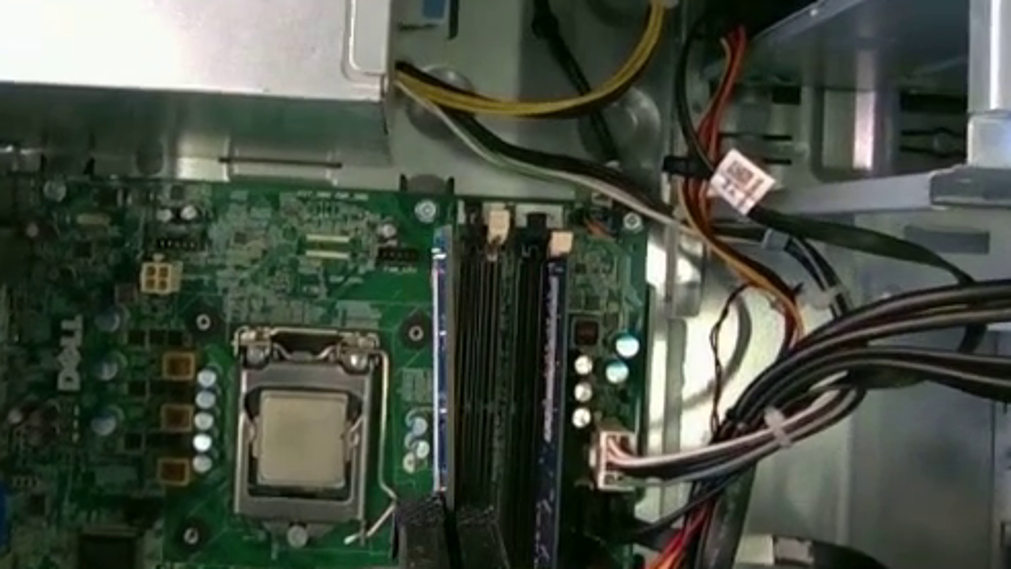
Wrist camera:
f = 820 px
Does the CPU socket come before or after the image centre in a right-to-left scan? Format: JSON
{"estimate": "after"}
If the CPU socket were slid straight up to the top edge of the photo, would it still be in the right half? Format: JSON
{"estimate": "no"}
